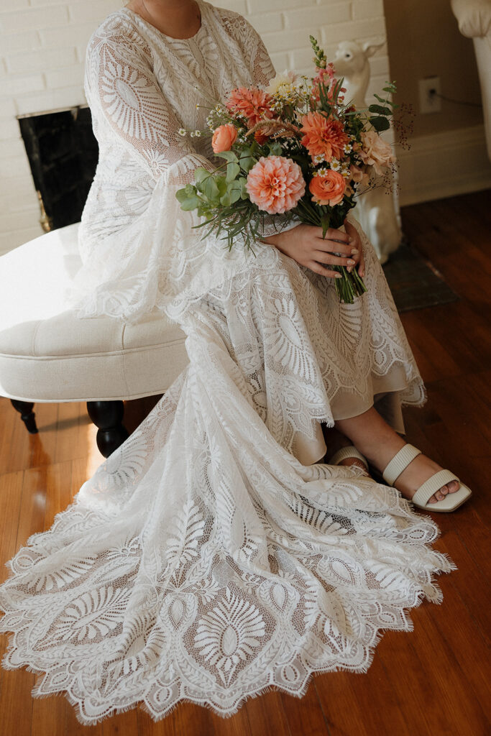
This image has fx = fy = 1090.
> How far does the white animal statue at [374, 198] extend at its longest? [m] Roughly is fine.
I'd say 0.7 meters.
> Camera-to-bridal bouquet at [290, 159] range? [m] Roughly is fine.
It's about 2.0 meters away.
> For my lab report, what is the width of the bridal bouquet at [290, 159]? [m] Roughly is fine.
Around 0.4 meters across.
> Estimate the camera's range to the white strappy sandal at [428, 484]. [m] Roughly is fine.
2.2 meters from the camera.
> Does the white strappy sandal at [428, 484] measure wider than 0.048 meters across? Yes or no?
yes
